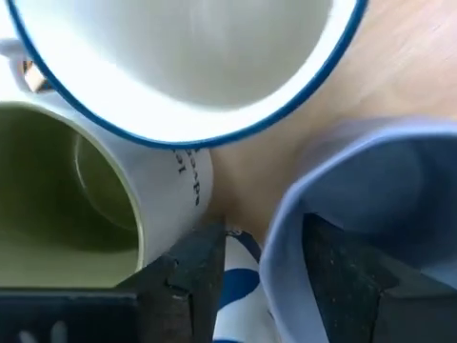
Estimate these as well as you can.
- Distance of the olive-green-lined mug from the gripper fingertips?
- 12.9 cm
